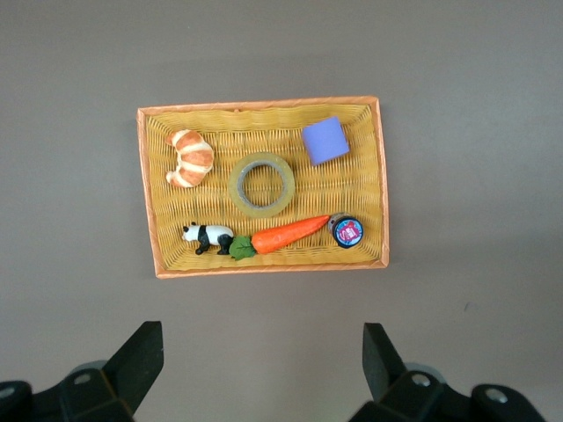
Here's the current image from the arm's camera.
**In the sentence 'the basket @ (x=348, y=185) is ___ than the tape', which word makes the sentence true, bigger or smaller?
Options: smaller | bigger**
bigger

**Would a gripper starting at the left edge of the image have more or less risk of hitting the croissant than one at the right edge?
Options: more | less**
more

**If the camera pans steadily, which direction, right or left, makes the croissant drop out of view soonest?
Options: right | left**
right

